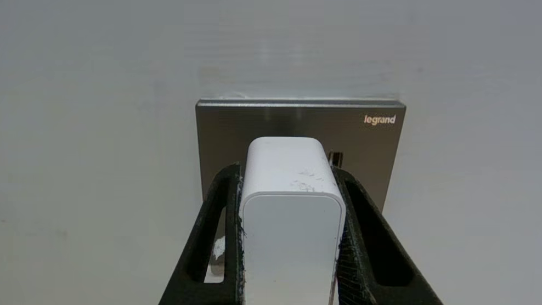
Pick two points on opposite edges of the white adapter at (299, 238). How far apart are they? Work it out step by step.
True size ≈ 2.8 cm
Edges: (242, 238), (340, 238)
Apparent size = 340 - 242 = 98 px
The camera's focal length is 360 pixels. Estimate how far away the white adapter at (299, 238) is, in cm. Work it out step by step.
Distance = focal length × true size / apparent size = 360 × 2.8 / 98 = 10.3 cm
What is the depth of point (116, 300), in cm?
22.9
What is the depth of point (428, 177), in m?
0.186
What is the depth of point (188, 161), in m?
0.181
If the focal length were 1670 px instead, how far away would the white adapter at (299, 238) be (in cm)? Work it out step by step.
Distance = focal length × true size / apparent size = 1670 × 2.8 / 98 = 47.7 cm
